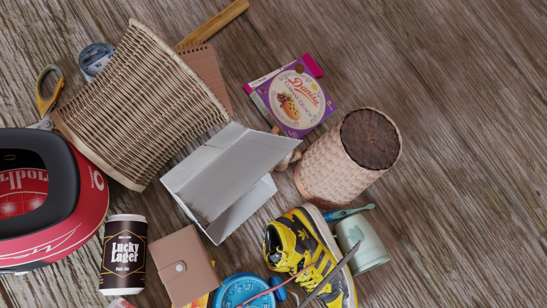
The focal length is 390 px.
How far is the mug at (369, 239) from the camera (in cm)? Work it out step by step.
Edge pixels: (348, 216), (372, 268)
Actual size ≈ 11.5 cm
Apparent size = √((372 − 348)² + (268 − 216)²) = 57 px
Depth = focal length × actual size / apparent size = 390 × 11.5 / 57 = 78.7 cm
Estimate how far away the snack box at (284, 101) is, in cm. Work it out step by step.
Edge pixels: (274, 70), (313, 128)
Actual size ≈ 15.4 cm
Apparent size = √((313 − 274)² + (128 − 70)²) = 70 px
Depth = focal length × actual size / apparent size = 390 × 15.4 / 70 = 85.8 cm
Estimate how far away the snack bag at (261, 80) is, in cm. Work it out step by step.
Edge pixels: (243, 87), (321, 69)
Actual size ≈ 18.6 cm
Apparent size = √((321 − 243)² + (87 − 69)²) = 80 px
Depth = focal length × actual size / apparent size = 390 × 18.6 / 80 = 90.7 cm
